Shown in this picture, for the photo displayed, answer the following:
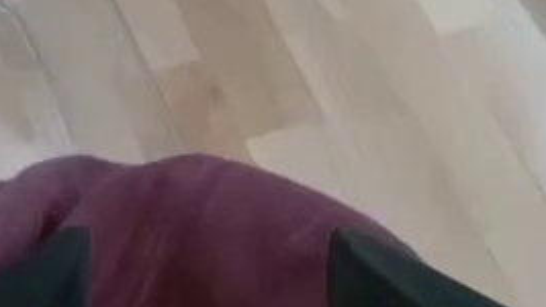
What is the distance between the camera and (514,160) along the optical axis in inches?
14.65

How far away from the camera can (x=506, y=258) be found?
1.119 feet

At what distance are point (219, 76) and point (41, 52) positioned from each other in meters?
0.087

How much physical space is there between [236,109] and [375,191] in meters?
0.077

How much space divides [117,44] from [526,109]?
22.5 cm

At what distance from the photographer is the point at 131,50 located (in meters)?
0.321

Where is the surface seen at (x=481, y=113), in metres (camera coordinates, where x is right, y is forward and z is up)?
(0.108, 0.380, 0.021)

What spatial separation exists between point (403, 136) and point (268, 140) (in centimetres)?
7.3

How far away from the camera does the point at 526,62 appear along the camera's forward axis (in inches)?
16.15

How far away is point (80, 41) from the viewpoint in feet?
1.024

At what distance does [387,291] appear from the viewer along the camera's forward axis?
0.089 m

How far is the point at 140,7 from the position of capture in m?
0.334

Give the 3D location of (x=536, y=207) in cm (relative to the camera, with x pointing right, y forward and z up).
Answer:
(12.9, 36.2, -2.7)

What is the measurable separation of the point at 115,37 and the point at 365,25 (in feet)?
0.458

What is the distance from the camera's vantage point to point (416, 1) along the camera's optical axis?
0.403 meters

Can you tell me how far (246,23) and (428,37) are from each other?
0.107m

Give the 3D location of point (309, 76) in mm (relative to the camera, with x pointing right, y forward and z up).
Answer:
(17, 350, 39)

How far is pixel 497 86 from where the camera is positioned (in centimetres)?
39.3
